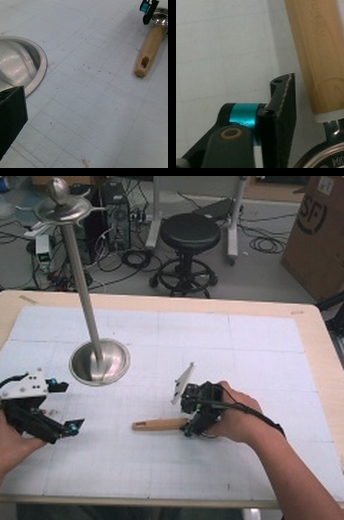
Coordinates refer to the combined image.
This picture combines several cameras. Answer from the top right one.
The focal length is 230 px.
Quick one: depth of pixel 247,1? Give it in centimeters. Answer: 12.2
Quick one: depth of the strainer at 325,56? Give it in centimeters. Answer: 9.6
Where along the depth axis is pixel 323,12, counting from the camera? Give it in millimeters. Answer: 97
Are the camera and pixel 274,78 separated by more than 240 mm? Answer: nope
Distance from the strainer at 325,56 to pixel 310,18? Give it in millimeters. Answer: 18
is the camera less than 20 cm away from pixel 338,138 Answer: yep
